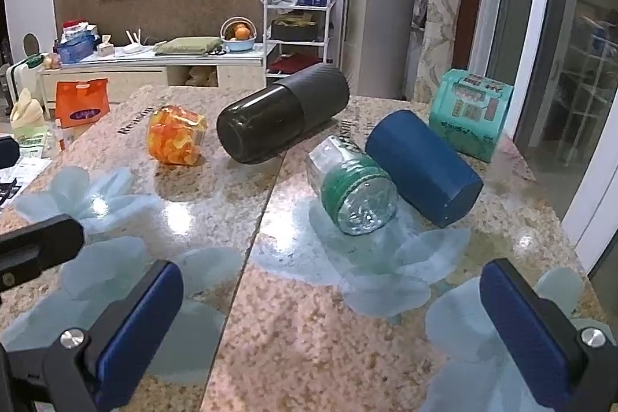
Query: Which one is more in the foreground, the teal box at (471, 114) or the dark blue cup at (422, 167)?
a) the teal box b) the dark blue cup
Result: b
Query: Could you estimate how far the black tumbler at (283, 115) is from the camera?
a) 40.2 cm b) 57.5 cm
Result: a
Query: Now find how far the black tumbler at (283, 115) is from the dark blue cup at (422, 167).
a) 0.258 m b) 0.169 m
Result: b
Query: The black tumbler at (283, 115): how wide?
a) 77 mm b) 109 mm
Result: a
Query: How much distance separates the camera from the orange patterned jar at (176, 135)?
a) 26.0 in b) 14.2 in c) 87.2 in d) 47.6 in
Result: b
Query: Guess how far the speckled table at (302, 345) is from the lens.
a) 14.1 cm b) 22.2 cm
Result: b
